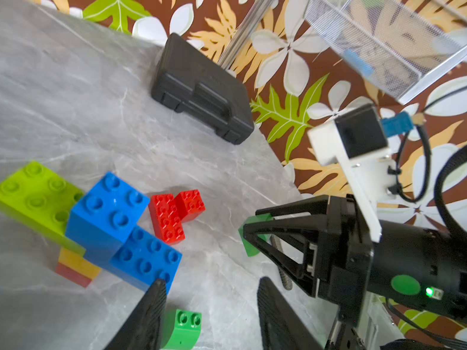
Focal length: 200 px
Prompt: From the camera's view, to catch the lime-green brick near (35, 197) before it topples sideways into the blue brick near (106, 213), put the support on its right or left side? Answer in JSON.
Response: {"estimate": "right"}

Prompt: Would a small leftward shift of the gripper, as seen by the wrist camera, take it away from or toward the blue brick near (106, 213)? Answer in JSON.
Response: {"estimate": "toward"}

